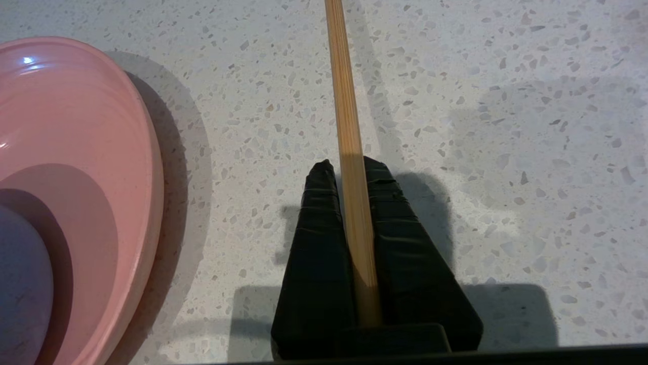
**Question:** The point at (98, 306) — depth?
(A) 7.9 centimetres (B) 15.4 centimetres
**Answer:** (B)

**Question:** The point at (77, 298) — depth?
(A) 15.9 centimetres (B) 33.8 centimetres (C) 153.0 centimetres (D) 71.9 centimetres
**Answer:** (A)

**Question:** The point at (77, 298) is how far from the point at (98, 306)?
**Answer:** 1.5 centimetres

